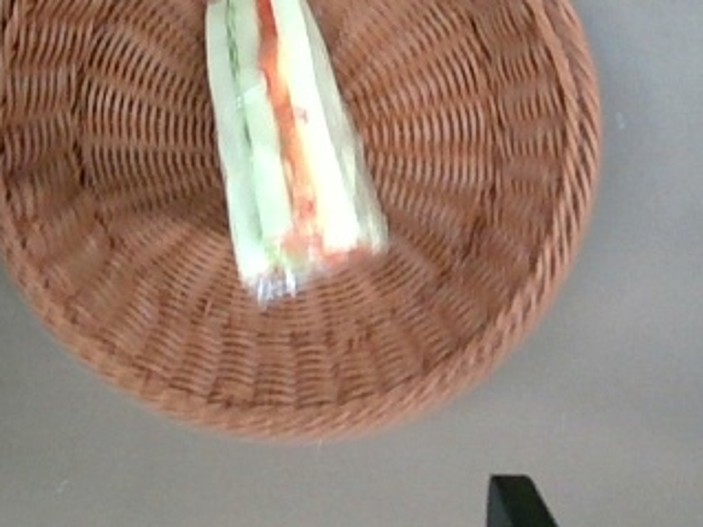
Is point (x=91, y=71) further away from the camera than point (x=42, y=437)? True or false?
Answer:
False
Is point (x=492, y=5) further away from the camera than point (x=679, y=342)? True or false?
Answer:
False
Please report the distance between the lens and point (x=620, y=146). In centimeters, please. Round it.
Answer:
~45 centimetres
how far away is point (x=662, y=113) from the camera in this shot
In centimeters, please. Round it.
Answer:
~44 centimetres
